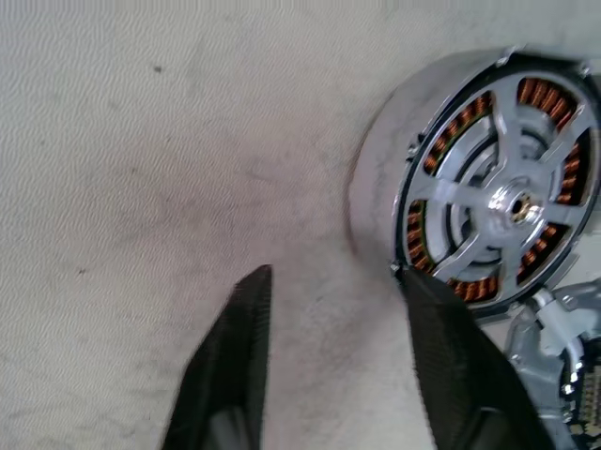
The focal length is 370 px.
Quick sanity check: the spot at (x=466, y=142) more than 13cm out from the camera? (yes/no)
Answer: No
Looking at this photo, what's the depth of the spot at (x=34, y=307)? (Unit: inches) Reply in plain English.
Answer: The spot at (x=34, y=307) appears at a camera distance of 3.9in.
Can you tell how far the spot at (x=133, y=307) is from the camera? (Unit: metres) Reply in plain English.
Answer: The camera sees the spot at (x=133, y=307) at a depth of 0.108m.
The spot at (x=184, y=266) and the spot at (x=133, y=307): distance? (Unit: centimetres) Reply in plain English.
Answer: The vector from the spot at (x=184, y=266) to the spot at (x=133, y=307) has a length of 1.9cm.
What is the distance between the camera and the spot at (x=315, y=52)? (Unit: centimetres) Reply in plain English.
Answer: The camera is separated from the spot at (x=315, y=52) by 10.6cm.
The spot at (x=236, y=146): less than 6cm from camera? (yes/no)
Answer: No
